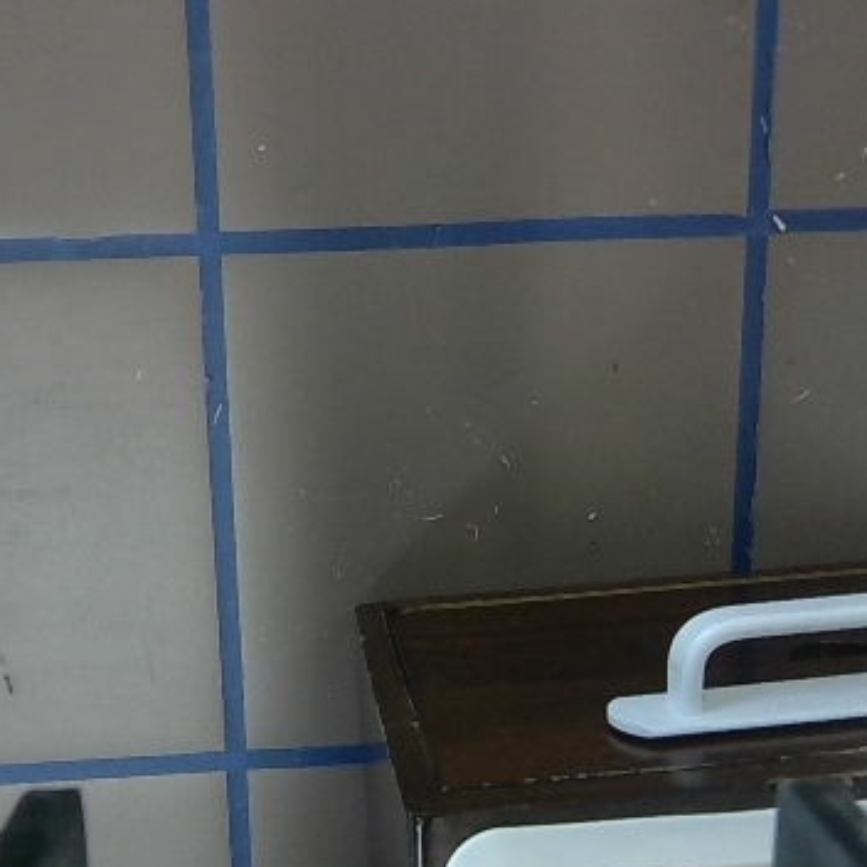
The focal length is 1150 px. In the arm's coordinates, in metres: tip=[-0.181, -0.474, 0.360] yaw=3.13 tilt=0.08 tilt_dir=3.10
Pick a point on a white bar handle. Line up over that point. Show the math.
White bar handle: at (690, 708)
Where the gripper would land: (329, 438)
Gap right in the picture ≈ 0.107 m
Gap up in the picture ≈ -0.066 m
Picture right, in the arm's axes = (cos(yaw), sin(yaw)) = (cos(3.13), sin(3.13)) = (-1.000, 0.012)
Picture up, in the arm's axes = (-sin(yaw), cos(yaw)) = (-0.012, -1.000)
Move = gap right × picture right + gap up × picture up = 0.107 × (-1.000, 0.012) + (-0.066) × (-0.012, -1.000) = (-0.106, 0.067) m
New position = tip + move = (-0.181, -0.474) + (-0.106, 0.067) = (-0.287, -0.407) m
Length of the move = √((-0.106)² + 0.067²) = 0.125 m
Lined up already (within 0.02 m)? 0.125 ≥ 0.02, so no
